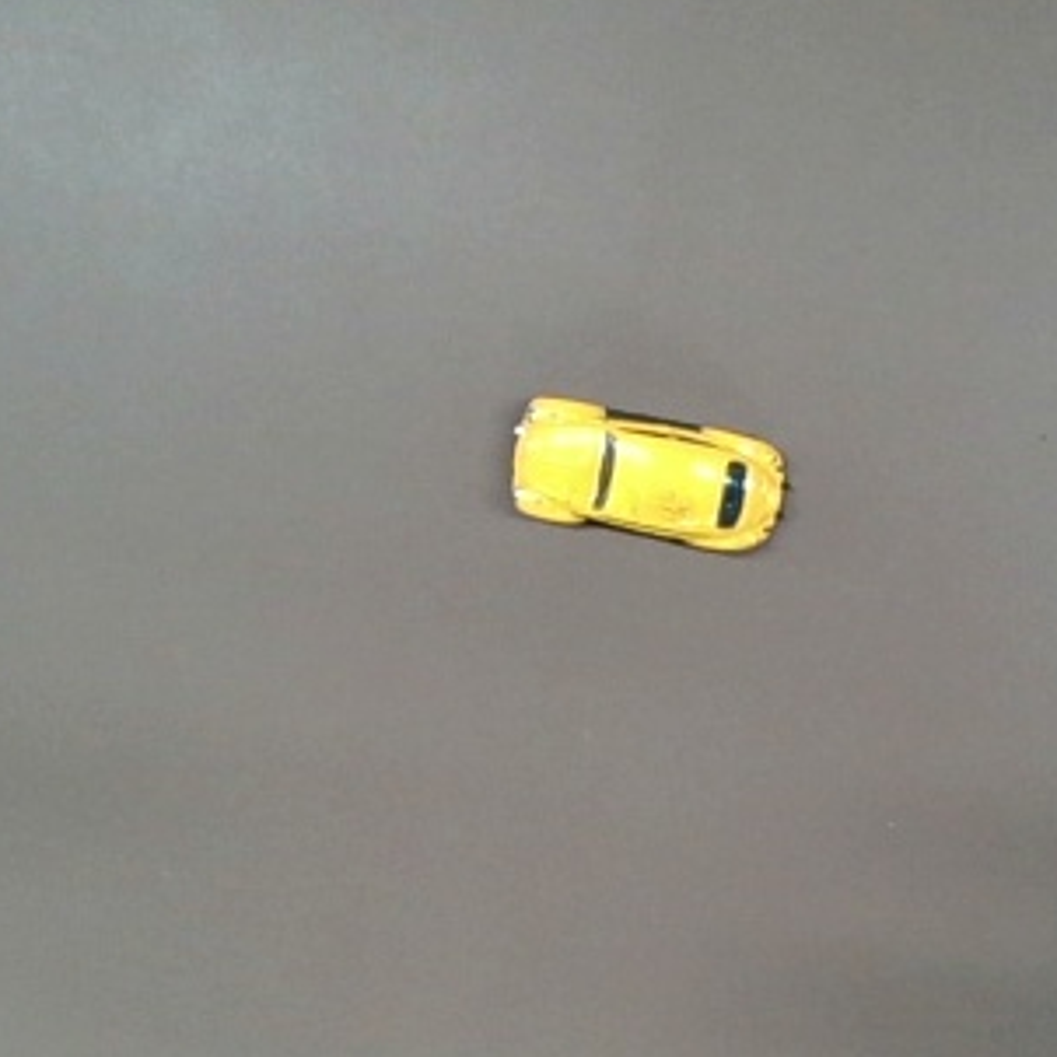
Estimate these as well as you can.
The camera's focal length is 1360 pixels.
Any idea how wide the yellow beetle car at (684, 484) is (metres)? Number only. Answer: 0.04
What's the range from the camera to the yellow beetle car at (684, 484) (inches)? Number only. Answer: 20
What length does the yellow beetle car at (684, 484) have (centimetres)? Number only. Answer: 10
